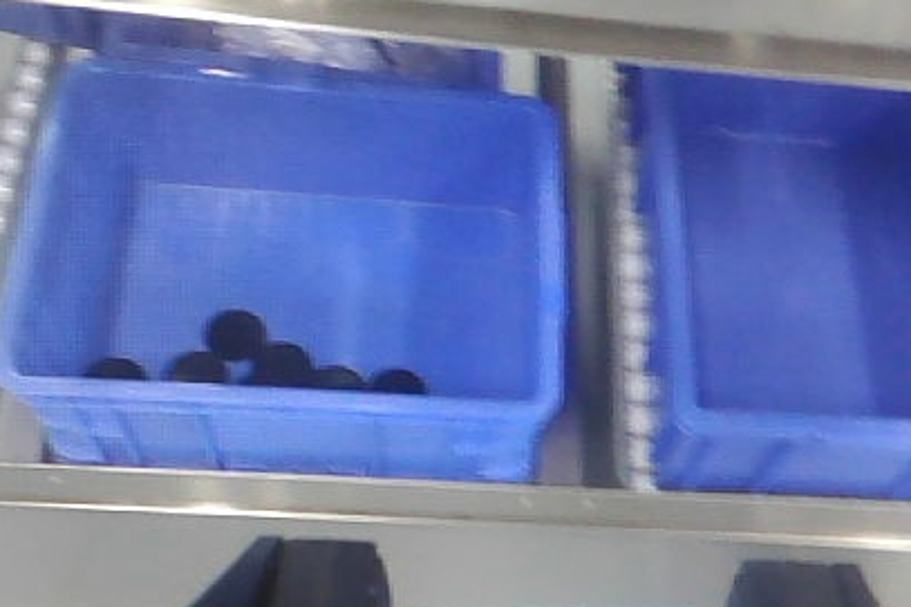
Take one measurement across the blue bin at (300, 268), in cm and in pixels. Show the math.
Real size ≈ 49.5 cm
Opposite edges: (13, 257), (566, 280)
Apparent size = sqrt((566 - 13)^2 + (280 - 257)^2) = 553 px
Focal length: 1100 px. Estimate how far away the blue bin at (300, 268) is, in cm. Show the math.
Distance = focal length * real size / apparent size = 1100 * 49.5 / 553 = 98.5 cm
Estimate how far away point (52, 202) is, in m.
0.942
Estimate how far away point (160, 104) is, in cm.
96.6
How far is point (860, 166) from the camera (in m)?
1.333
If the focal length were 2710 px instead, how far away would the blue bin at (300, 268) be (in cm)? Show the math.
Distance = focal length * real size / apparent size = 2710 * 49.5 / 553 = 242.6 cm
